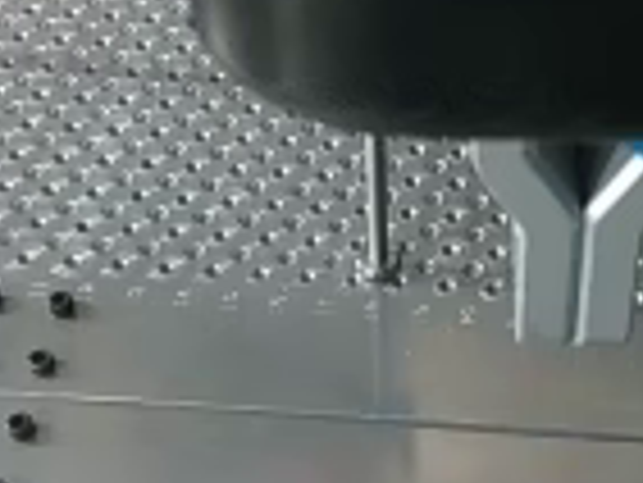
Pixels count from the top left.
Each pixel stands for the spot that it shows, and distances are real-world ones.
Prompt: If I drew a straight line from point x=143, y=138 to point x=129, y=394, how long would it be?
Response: around 14.4 centimeters

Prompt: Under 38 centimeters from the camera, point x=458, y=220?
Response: nope

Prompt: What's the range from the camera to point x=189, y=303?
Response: around 58.8 centimeters

